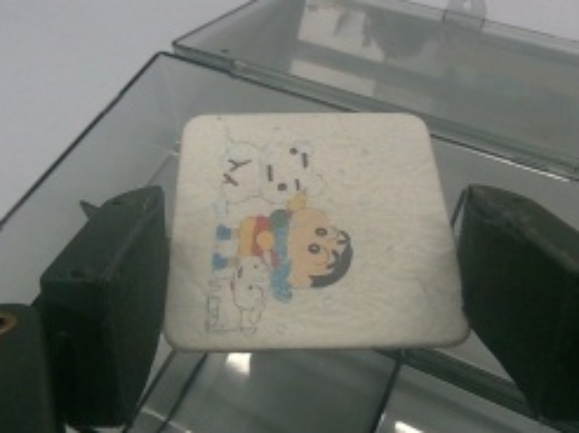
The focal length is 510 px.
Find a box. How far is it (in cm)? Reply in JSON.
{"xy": [351, 429], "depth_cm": 15.5}
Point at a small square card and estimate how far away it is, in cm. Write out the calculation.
Location: (314, 257)
Opposite edges: (173, 233), (451, 229)
Apparent span = sqrt((451 - 173)^2 + (233 - 229)^2) = 278 px
Actual span ≈ 5.1 cm
Distance = focal length * actual span / apparent span = 510 * 5.1 / 278 = 9.4 cm
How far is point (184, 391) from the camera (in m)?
0.163
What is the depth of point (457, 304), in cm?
8.9
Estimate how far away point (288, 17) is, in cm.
26.4
